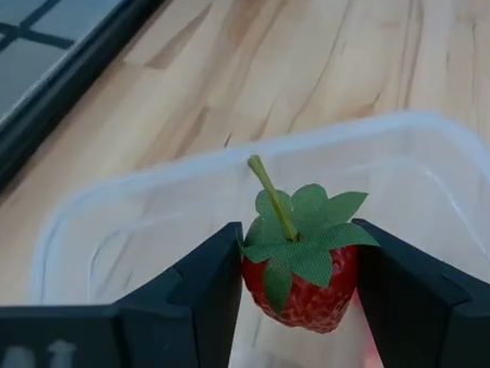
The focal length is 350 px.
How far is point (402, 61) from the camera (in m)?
0.295
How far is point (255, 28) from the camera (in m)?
0.320
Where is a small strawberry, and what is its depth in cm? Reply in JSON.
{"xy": [303, 238], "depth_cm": 9.0}
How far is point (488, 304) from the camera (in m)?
0.057
